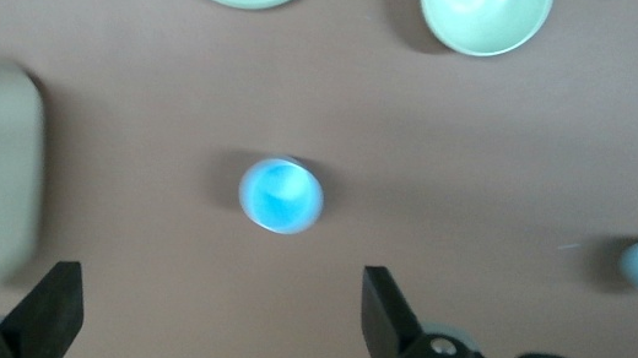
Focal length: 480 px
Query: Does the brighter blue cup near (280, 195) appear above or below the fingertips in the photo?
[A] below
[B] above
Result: B
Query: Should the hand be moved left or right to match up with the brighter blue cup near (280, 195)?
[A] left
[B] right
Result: B
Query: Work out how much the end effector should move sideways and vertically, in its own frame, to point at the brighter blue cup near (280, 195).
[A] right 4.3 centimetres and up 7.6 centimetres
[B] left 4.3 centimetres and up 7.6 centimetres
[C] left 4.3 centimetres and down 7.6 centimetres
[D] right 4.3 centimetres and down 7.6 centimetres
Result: D
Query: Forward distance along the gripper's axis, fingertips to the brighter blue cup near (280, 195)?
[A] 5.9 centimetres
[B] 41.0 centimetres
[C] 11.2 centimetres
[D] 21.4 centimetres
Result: B
